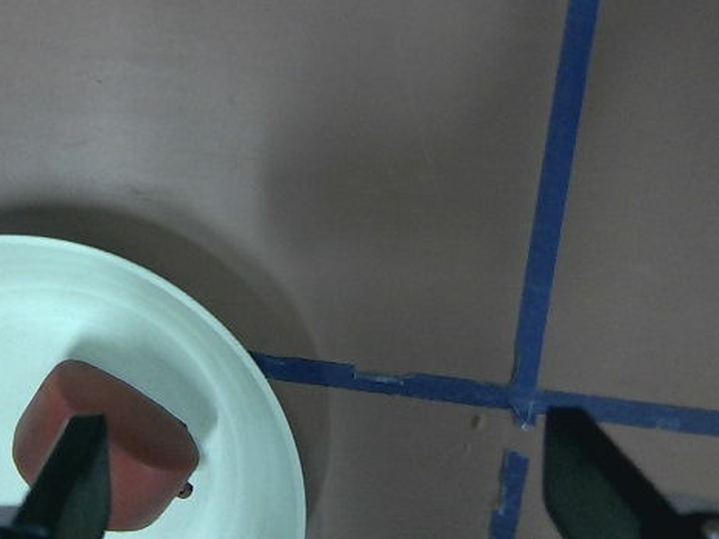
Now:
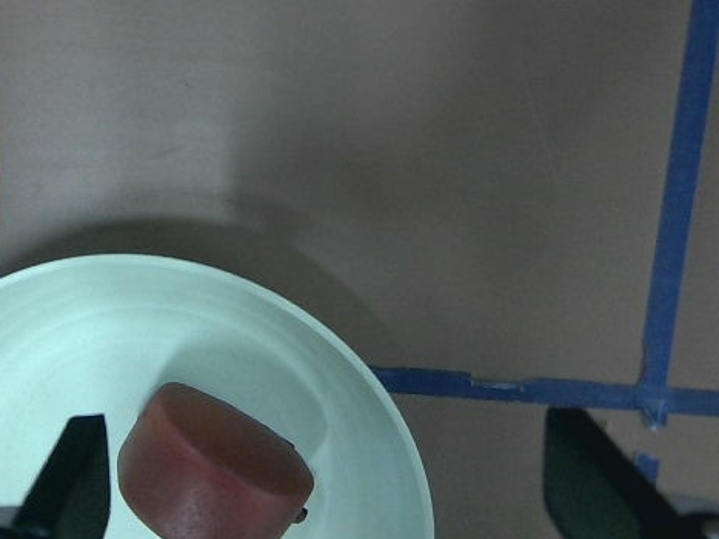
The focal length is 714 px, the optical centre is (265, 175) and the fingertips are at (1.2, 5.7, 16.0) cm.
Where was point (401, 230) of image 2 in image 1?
[291, 227]
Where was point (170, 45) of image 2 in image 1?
[84, 43]
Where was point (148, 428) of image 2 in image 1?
[45, 401]
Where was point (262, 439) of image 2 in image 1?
[154, 417]
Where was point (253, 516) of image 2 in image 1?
[137, 488]
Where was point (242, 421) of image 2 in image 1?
[137, 399]
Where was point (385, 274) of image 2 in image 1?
[277, 269]
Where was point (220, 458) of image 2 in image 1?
[112, 432]
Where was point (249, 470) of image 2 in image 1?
[137, 445]
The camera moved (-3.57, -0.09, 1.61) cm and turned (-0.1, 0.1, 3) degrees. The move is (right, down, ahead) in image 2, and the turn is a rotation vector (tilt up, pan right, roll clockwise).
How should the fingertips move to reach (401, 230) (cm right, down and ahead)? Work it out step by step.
Same point in image 1: (291, 227)
Lens distortion: small
Without the rotation = (291, 227) rotated by (0.1, -0.1, -3) degrees = (292, 224)
Parallax in x = 292 - 401 = -109 px
Pixels from centre = 292 - 265 = 27 px
Depth = (focal length · move right - pixels from centre · move ahead) / parallax = (714 · (-3.57) - 27 · 1.61) / (-109) = (-2548.98 - 43.47) / (-109) = -2592.45 / (-109) = 23.8 cm
Right of the camera = (x - centre x) · depth / focal length = (401 - 265) · 23.8 / 714 = 4.5 cm
Down from the camera = (y - centre y) · depth / focal length = (230 - 175) · 23.8 / 714 = 1.8 cm
Offset = (right, down, depth) - fingertips = (4.5, 1.8, 23.8) - (1.2, 5.7, 16.0) = (3.3, -3.9, 7.8) cm
Between the fingers? no
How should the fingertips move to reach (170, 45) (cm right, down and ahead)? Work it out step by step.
Same point in image 1: (84, 43)
Lens distortion: small
Without the rotation = (84, 43) rotated by (0.1, -0.1, -3) degrees = (76, 51)
Parallax in x = 76 - 170 = -94 px
Pixels from centre = 76 - 265 = -189 px
Depth = (focal length · move right - pixels from centre · move ahead) / parallax = (714 · (-3.57) - (-189) · 1.61) / (-94) = (-2548.98 - (-304.29)) / (-94) = -2244.69 / (-94) = 23.9 cm
Right of the camera = (x - centre x) · depth / focal length = (170 - 265) · 23.9 / 714 = -3.2 cm
Down from the camera = (y - centre y) · depth / focal length = (45 - 175) · 23.9 / 714 = -4.4 cm
Offset = (right, down, depth) - fingertips = (-3.2, -4.4, 23.9) - (1.2, 5.7, 16.0) = (-4.4, -10.1, 7.9) cm
Between the fingers? no
